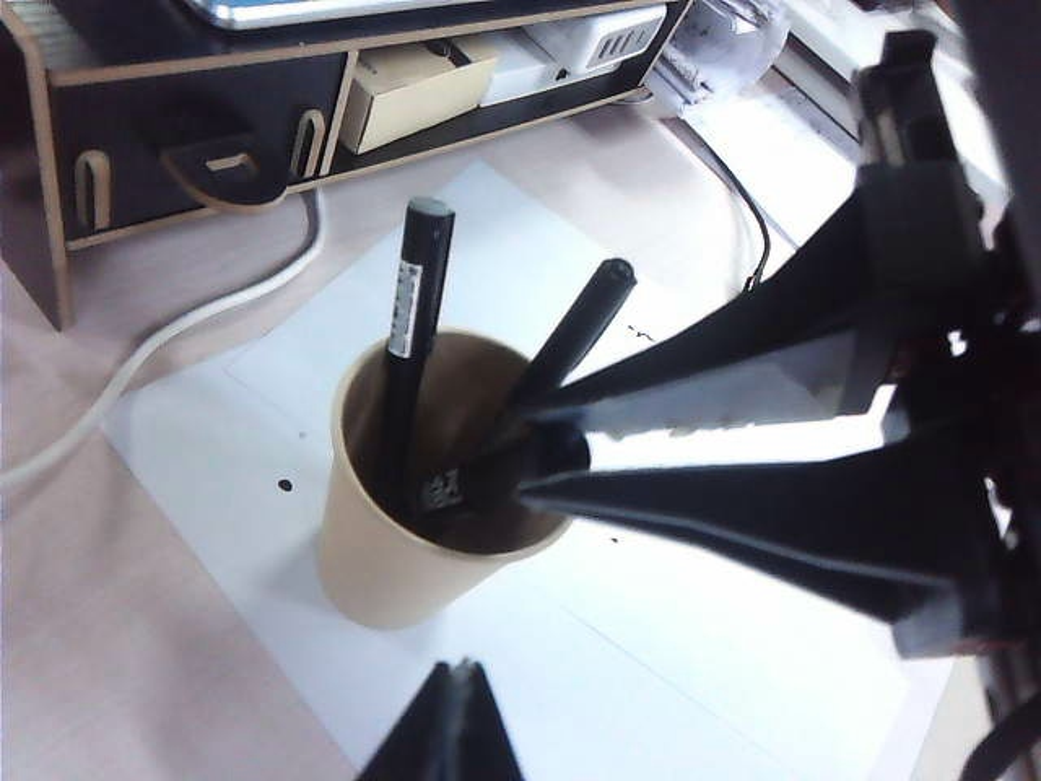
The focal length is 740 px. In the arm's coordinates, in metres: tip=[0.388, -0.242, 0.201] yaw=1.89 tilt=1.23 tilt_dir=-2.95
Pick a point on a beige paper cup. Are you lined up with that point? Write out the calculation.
Beige paper cup: at (387, 578)
Spot straight below the gripper: below the image
Error right in the image ~ 0.004 m
Error up in the image ~ 0.063 m
Image right, in the arm's axes = (cos(yaw), sin(yaw)) = (cos(1.89), sin(1.89)) = (-0.314, 0.949)
Image up, in the arm's axes = (-sin(yaw), cos(yaw)) = (-0.949, -0.314)
Move = error right * image right + error up * image up = 0.004 * (-0.314, 0.949) + 0.063 * (-0.949, -0.314) = (-0.061, -0.016) m
Target = tip + move = (0.388, -0.242) + (-0.061, -0.016) = (0.327, -0.258) m
Distance to move = sqrt((-0.061)**2 + (-0.016)**2) = 0.063 m
Lined up (within 0.02 m)? 0.063 >= 0.02, so no
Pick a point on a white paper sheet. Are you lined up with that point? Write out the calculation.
White paper sheet: at (641, 658)
Spot straight below the gripper: below the image
Error right in the image ~ 0.117 m
Error up in the image ~ 0.078 m
Image right, in the arm's axes = (cos(yaw), sin(yaw)) = (cos(1.89), sin(1.89)) = (-0.314, 0.949)
Image up, in the arm's axes = (-sin(yaw), cos(yaw)) = (-0.949, -0.314)
Move = error right * image right + error up * image up = 0.117 * (-0.314, 0.949) + 0.078 * (-0.949, -0.314) = (-0.111, 0.087) m
Target = tip + move = (0.388, -0.242) + (-0.111, 0.087) = (0.277, -0.155) m
Distance to move = sqrt((-0.111)**2 + 0.087**2) = 0.141 m
Lined up (within 0.02 m)? 0.141 >= 0.02, so no
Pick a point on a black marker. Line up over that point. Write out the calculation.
Black marker: at (428, 220)
Spot straight below the gripper: below the image
Error right in the image ~ -0.012 m
Error up in the image ~ 0.127 m
Image right, in the arm's axes = (cos(yaw), sin(yaw)) = (cos(1.89), sin(1.89)) = (-0.314, 0.949)
Image up, in the arm's axes = (-sin(yaw), cos(yaw)) = (-0.949, -0.314)
Move = error right * image right + error up * image up = -0.012 * (-0.314, 0.949) + 0.127 * (-0.949, -0.314) = (-0.117, -0.051) m
Target = tip + move = (0.388, -0.242) + (-0.117, -0.051) = (0.271, -0.293) m
Distance to move = sqrt((-0.117)**2 + (-0.051)**2) = 0.128 m
Lined up before moving (within 0.02 m)? 0.128 >= 0.02, so no
